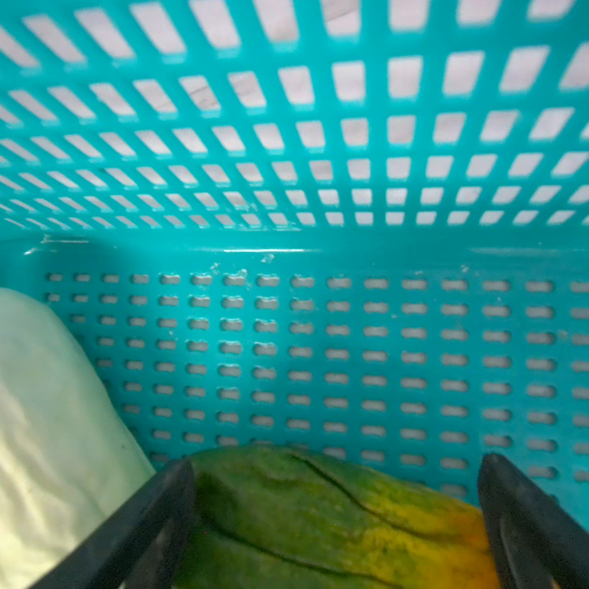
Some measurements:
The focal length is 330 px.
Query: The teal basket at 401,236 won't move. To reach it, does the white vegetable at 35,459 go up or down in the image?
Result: up
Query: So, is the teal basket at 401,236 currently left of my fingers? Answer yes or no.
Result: no
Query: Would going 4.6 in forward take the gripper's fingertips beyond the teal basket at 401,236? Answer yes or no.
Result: yes
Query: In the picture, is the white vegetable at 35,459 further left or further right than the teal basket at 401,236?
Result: left
